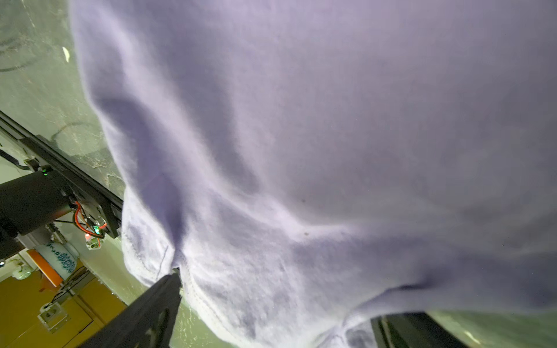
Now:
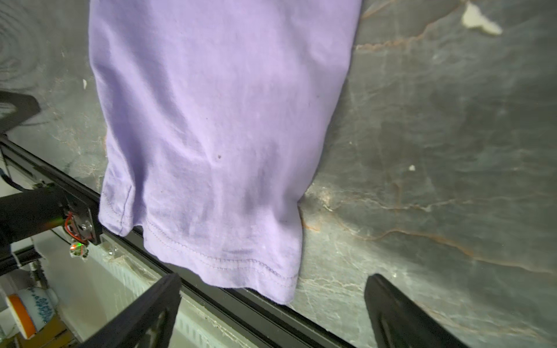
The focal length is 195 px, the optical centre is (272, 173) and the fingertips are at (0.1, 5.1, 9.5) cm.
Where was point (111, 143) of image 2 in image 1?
[135, 200]
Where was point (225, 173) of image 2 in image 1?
[311, 257]
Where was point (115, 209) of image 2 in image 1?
[147, 266]
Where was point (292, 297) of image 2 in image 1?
out of view
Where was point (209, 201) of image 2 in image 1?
[282, 294]
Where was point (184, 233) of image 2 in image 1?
[249, 331]
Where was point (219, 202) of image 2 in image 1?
[297, 301]
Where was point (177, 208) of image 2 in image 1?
[237, 291]
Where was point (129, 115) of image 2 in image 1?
[161, 163]
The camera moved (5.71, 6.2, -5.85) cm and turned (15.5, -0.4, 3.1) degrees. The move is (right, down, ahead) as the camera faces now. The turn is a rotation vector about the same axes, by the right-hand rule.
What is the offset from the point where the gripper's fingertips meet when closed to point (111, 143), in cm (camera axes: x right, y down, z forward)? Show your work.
Match in image 1: (135, 200)
Lens distortion: small
Without the rotation = (135, 200) rotated by (-15.5, 0.4, -3.1) degrees = (129, 265)
Parallax in y = 265 - 143 = 122 px
Pixels from centre = 265 - 173 = 92 px
Depth = (focal length × move down - pixels from centre × move ahead) / parallax = (195 × 6.2 - 92 × (-5.85)) / 122 = (1209 - (-538.2)) / 122 = 1747.2 / 122 = 14.3 cm
Right of the camera = (x - centre x) × depth / focal length = (111 - 272) × 14.3 / 195 = -11.8 cm
Down from the camera = (y - centre y) × depth / focal length = (143 - 173) × 14.3 / 195 = -2.2 cm
From the fingertips = (right, down, depth) - fingertips = (-11.8, -2.2, 14.3) - (0.1, 5.1, 9.5) = (-11.9, -7.3, 4.8) cm
Between the fingers? no
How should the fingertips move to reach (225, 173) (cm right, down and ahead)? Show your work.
Match in image 1: (311, 257)
Lens distortion: small
Without the rotation = (311, 257) rotated by (-15.5, 0.4, -3.1) degrees = (326, 327)
Parallax in y = 327 - 173 = 154 px
Pixels from centre = 327 - 173 = 154 px
Depth = (focal length × move down - pixels from centre × move ahead) / parallax = (195 × 6.2 - 154 × (-5.85)) / 154 = (1209 - (-900.9)) / 154 = 2109.9 / 154 = 13.7 cm
Right of the camera = (x - centre x) × depth / focal length = (225 - 272) × 13.7 / 195 = -3.3 cm
Down from the camera = (y - centre y) × depth / focal length = (173 - 173) × 13.7 / 195 = 0.0 cm
From the fingertips = (right, down, depth) - fingertips = (-3.3, 0.0, 13.7) - (0.1, 5.1, 9.5) = (-3.4, -5.1, 4.2) cm
Between the fingers? no
